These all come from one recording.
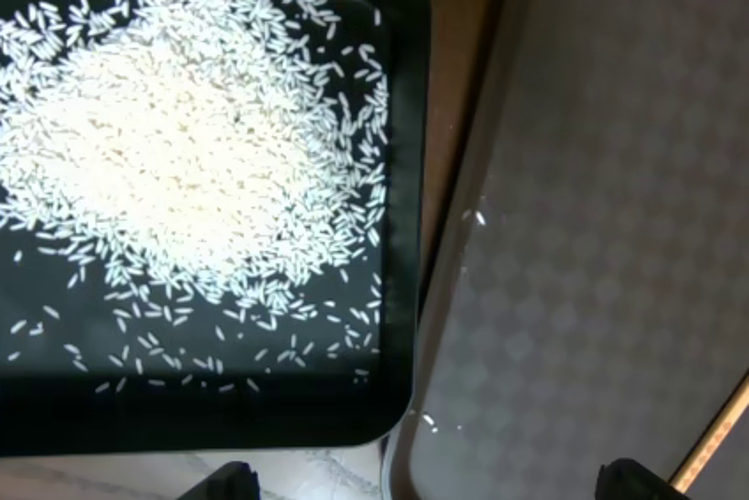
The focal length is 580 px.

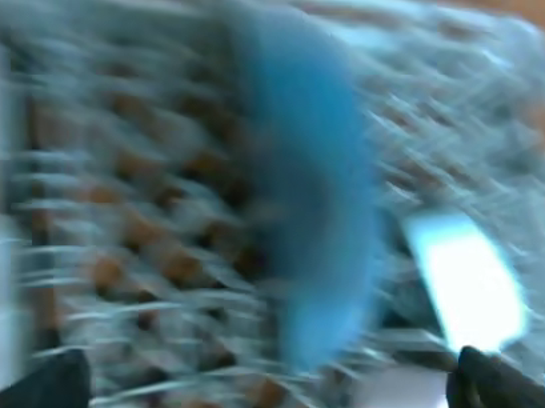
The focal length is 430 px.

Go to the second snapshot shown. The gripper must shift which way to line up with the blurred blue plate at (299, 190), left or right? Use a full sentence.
Horizontally, the blurred blue plate at (299, 190) is offset from the gripper to the right.

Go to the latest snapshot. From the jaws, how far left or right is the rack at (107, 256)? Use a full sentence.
Measured left/right from the fingertips, the rack at (107, 256) sits 4.4 inches left.

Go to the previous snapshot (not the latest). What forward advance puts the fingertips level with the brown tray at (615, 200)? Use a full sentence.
The approach-axis offset between the TCP and the brown tray at (615, 200) is 7.3 inches.

